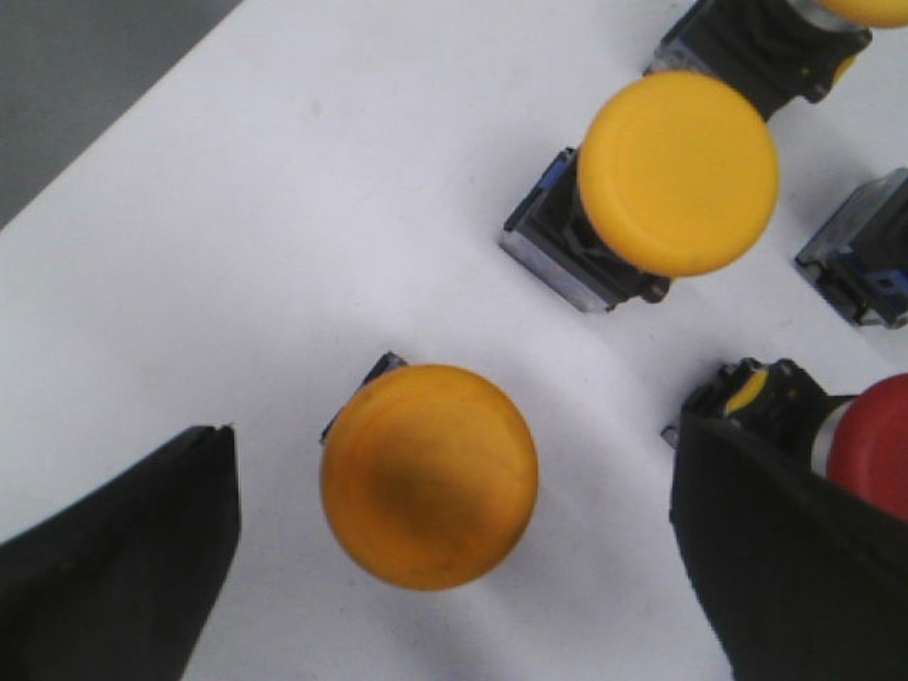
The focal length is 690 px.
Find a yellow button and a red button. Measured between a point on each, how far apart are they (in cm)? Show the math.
Yellow button: pixel (678, 163), depth ≈ 12.9 cm
Red button: pixel (868, 460), depth ≈ 12.8 cm
Gap across the image ≈ 6.4 cm
Depth gap = 12.9 - 12.8 = 0.1 cm
Distance = √(gap across the image² + depth gap²) = √(6.4² + 0.1²) = 6.4 cm
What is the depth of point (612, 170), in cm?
12.8
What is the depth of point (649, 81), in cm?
13.2
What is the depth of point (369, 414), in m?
0.119
